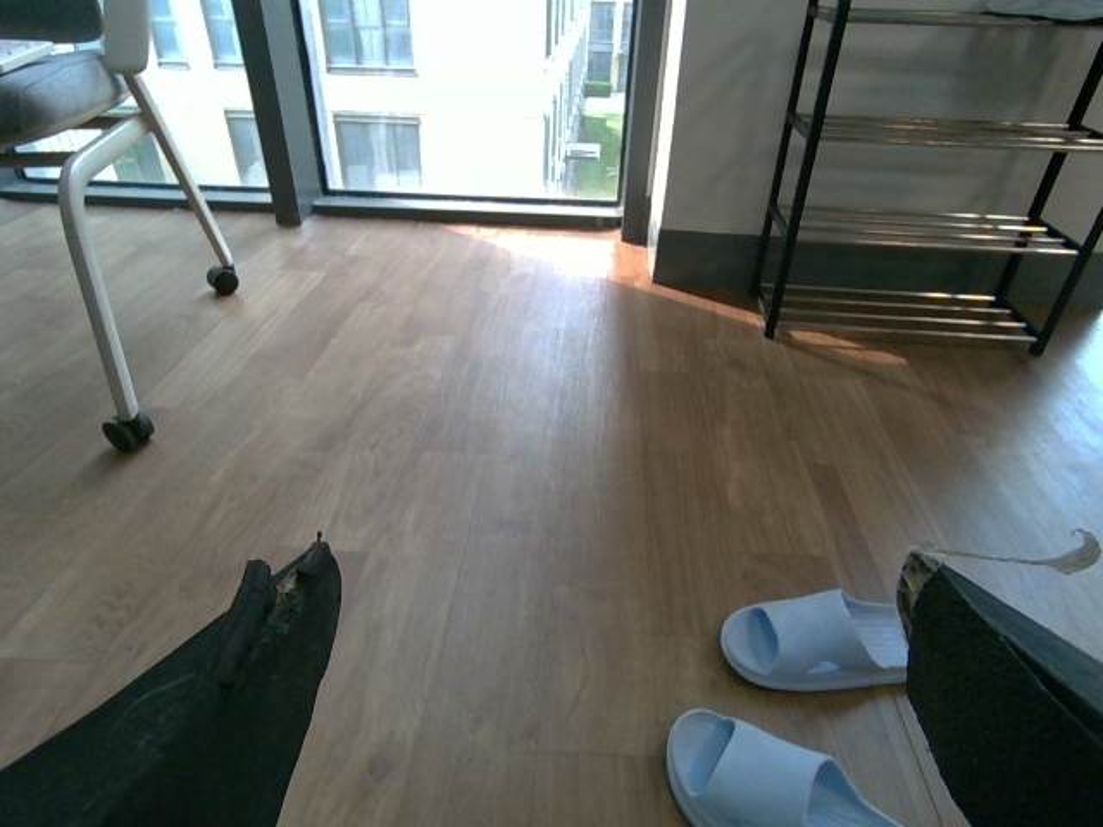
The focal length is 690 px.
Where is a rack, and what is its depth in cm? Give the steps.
Pixel: (1012, 236)
Opposite edges: (775, 166), (1052, 189)
Size in the image = sqrt((1052 - 775)**2 + (189 - 166)**2) = 278 px
Actual size ~ 50.8 cm
Depth = focal length * actual size / size in the image = 690 * 50.8 / 278 = 126.1 cm
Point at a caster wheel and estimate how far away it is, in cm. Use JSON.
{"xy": [128, 435], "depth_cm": 92.4}
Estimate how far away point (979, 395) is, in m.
1.091
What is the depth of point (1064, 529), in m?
0.824
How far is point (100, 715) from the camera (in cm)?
6.6
